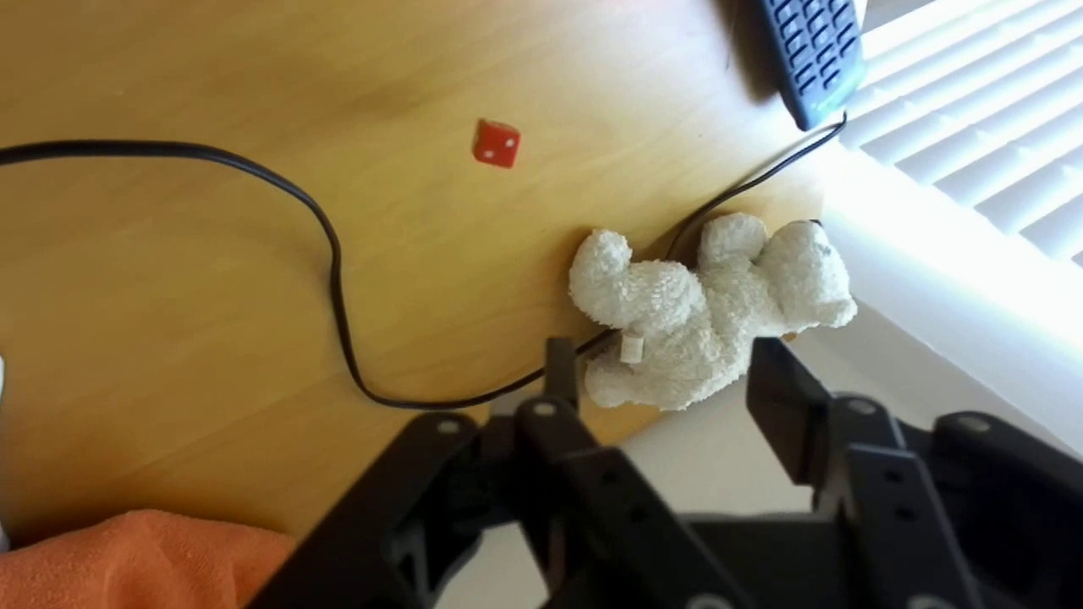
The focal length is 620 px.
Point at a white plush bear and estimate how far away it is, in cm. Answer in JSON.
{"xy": [718, 321], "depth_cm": 39.7}
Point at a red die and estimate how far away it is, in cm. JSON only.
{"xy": [497, 146], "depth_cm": 30.3}
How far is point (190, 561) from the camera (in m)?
0.313
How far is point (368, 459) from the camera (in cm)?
38.8
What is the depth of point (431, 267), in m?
0.327
